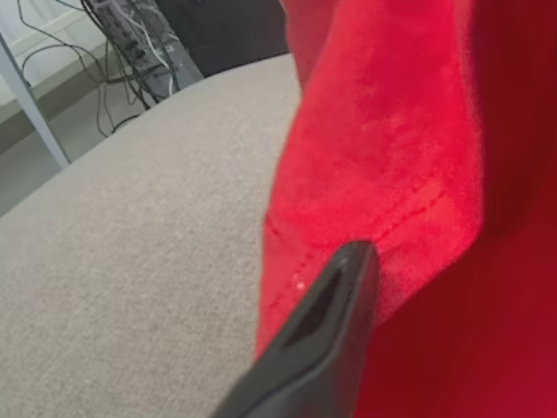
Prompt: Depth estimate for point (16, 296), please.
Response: 468 mm

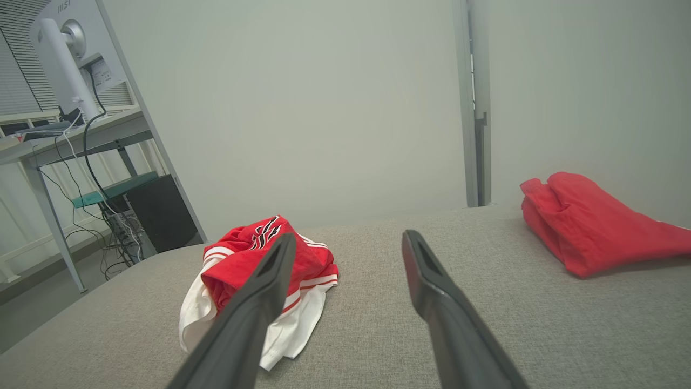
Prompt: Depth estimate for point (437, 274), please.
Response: 82 mm

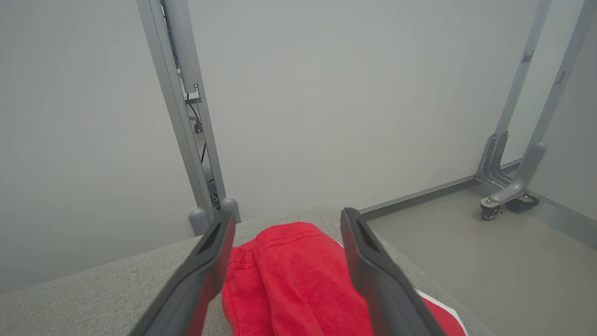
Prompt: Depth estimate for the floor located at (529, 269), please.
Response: 700 mm

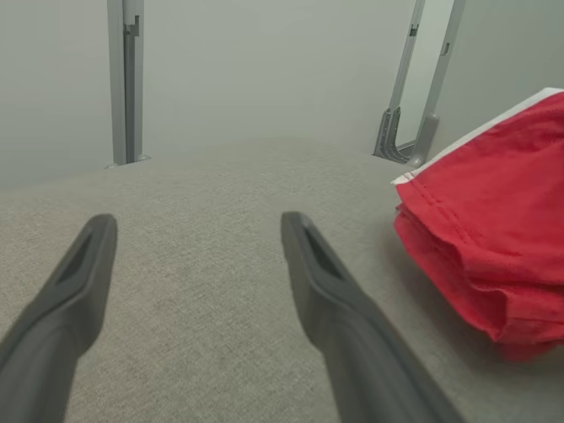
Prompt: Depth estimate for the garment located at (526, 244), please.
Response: 264 mm

